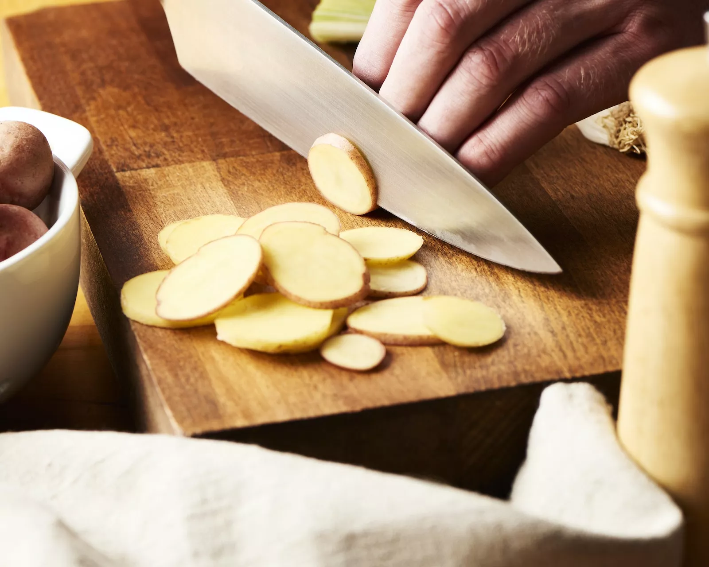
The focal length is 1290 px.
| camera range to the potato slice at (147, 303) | 569 mm |
